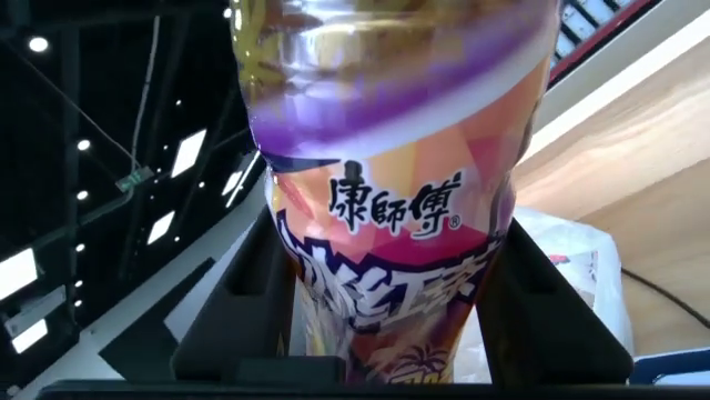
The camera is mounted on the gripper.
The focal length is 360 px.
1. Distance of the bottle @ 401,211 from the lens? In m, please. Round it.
0.07 m or so.
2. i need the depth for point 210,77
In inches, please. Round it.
156 in.
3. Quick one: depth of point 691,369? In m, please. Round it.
0.21 m or so.
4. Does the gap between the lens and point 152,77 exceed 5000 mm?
no
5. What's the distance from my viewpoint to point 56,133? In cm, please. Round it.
I'd estimate 316 cm.
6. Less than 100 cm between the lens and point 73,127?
no
